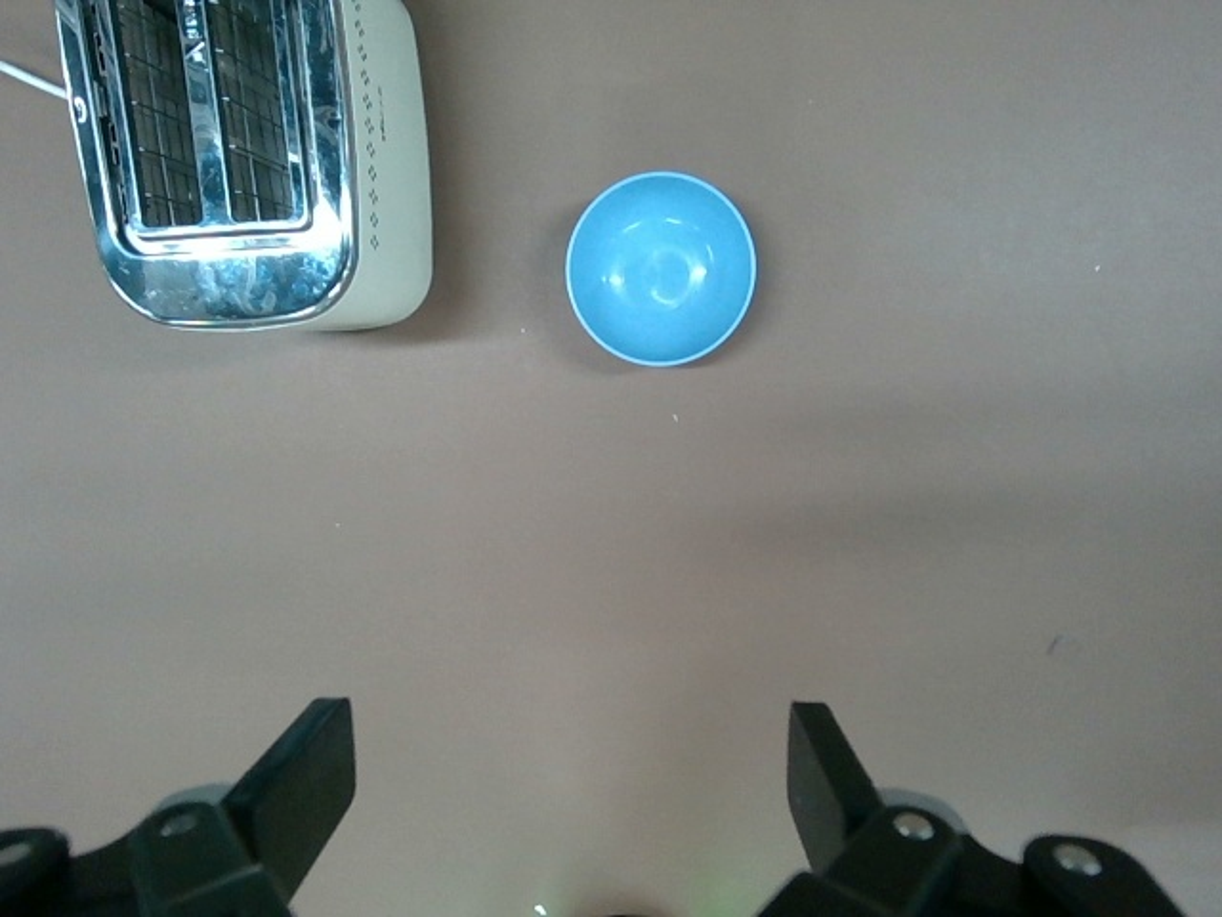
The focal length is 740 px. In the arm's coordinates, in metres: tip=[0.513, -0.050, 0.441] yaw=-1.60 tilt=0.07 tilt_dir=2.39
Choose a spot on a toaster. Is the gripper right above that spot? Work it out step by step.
Toaster: pixel (245, 157)
Where the gripper would land: (628, 467)
Offset right in the picture ~ -0.214 m
Offset up in the picture ~ 0.209 m
Picture right, in the arm's axes = (cos(yaw), sin(yaw)) = (cos(-1.60), sin(-1.60)) = (-0.029, -1.000)
Picture up, in the arm's axes = (-sin(yaw), cos(yaw)) = (1.000, -0.029)
Move = offset right * picture right + offset up * picture up = -0.214 * (-0.029, -1.000) + 0.209 * (1.000, -0.029) = (0.215, 0.208) m
New position = tip + move = (0.513, -0.050) + (0.215, 0.208) = (0.728, 0.158) m
Length of the move = sqrt(0.215**2 + 0.208**2) = 0.299 m
Lined up (within 0.02 m)? 0.299 >= 0.02, so no
